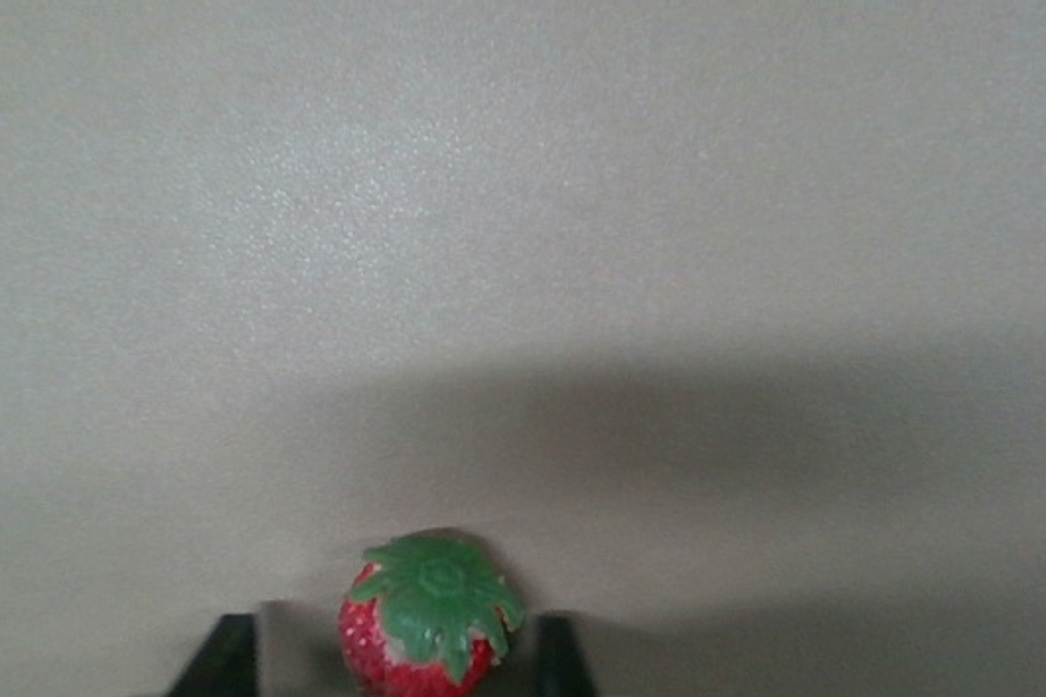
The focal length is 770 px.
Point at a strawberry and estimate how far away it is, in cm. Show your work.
Pixel: (431, 622)
Edge pixels: (357, 680), (488, 555)
Span in the image = √((488 − 357)² + (680 − 555)²) = 181 px
Physical span ≈ 3.3 cm
Distance from the camera = focal length × physical span ÷ span in the image = 770 × 3.3 ÷ 181 = 14.0 cm
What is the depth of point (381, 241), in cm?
15.0
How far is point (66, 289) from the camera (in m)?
0.159
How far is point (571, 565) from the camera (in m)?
0.150
